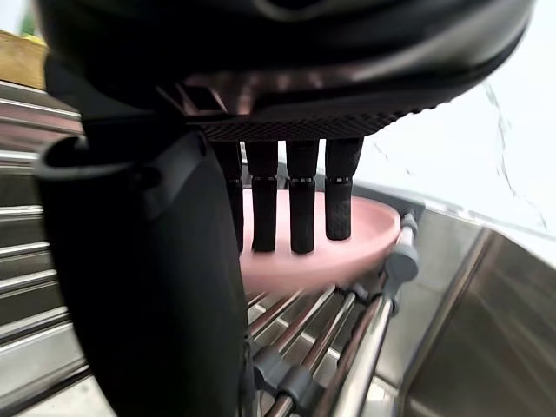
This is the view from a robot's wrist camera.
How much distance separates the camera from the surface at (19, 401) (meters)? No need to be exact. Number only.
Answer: 0.12
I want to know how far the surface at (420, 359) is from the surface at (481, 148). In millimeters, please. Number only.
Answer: 289
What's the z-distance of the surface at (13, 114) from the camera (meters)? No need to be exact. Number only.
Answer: 0.19
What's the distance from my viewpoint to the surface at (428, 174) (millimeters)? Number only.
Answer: 395
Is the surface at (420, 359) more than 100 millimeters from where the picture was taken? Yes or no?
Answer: yes
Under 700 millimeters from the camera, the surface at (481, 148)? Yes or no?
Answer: yes
